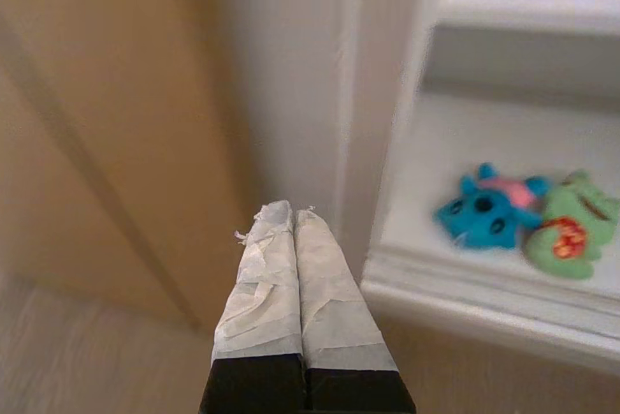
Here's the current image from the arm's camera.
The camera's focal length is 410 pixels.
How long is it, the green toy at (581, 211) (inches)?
6.4 inches
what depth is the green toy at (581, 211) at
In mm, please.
654 millimetres
